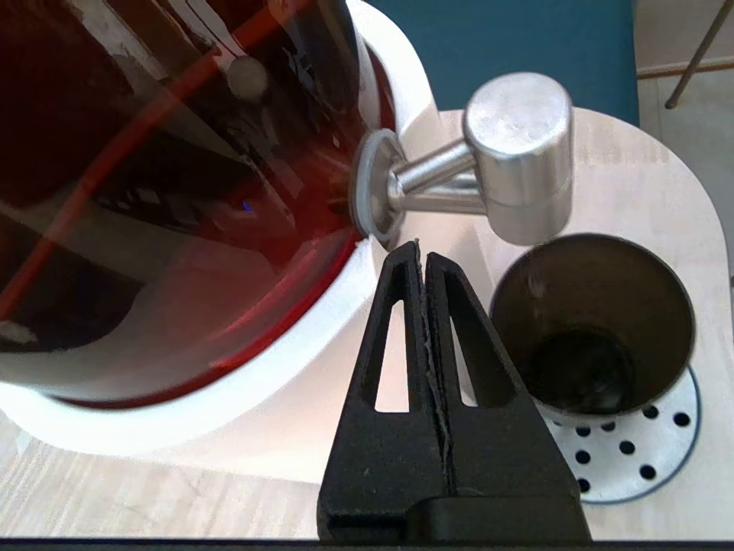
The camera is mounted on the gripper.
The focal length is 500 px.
further back: the perforated drip tray located at [635, 460] or the tap located at [518, 156]: The perforated drip tray.
the spot at pixel [608, 267] or the spot at pixel [339, 327] in front: The spot at pixel [339, 327].
the spot at pixel [120, 490] depth from viewpoint: 42.5 cm.
deeper of the spot at pixel [155, 343] and the spot at pixel [625, 453]: The spot at pixel [625, 453].
measured depth of the spot at pixel [627, 184]: 38.5 cm.
viewer distance to the spot at pixel [279, 309]: 14.8 cm.
